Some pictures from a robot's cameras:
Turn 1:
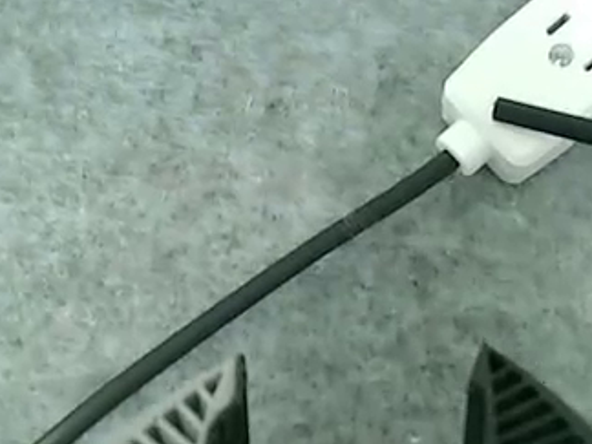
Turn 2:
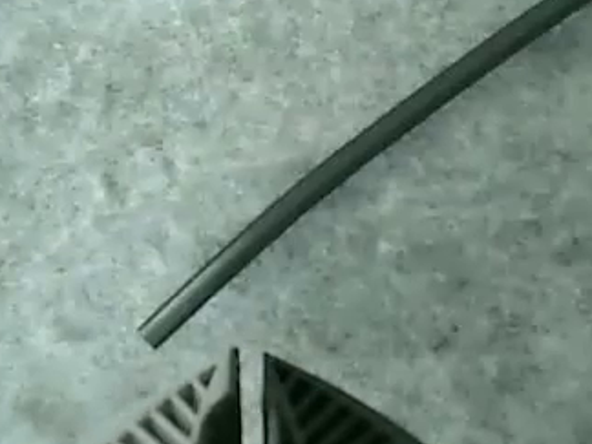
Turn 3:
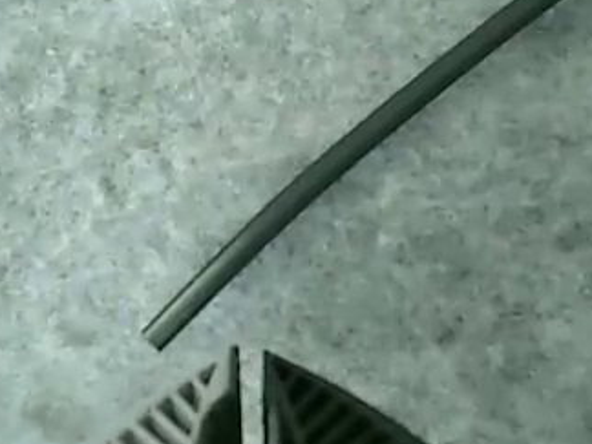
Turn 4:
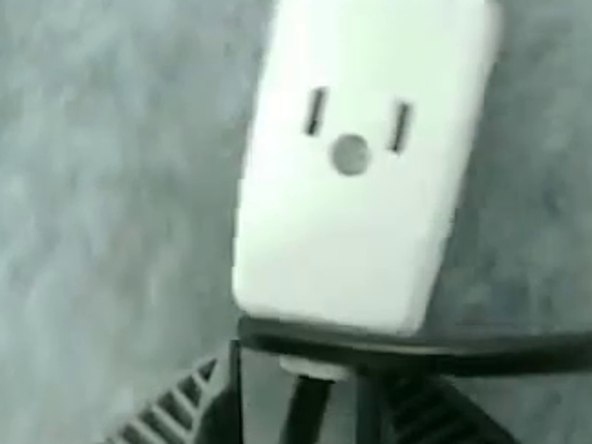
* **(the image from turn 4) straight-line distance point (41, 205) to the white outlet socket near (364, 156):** 7 centimetres.
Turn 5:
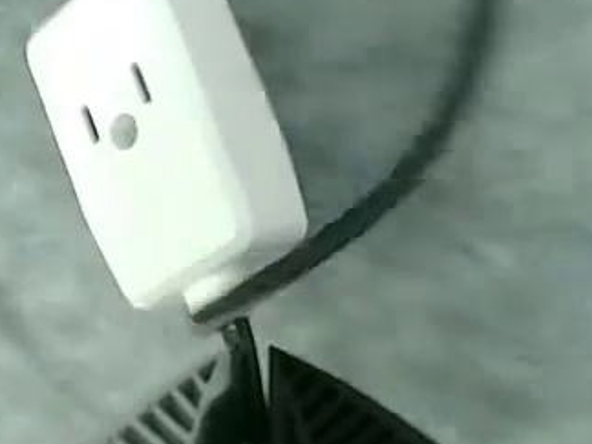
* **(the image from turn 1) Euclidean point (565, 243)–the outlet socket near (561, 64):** 4 centimetres.
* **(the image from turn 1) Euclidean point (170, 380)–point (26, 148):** 6 centimetres.
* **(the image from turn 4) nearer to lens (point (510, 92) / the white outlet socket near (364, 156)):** The white outlet socket near (364, 156).
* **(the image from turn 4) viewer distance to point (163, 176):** 14 centimetres.
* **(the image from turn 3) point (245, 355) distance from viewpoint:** 15 centimetres.
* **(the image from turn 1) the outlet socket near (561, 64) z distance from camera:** 18 centimetres.
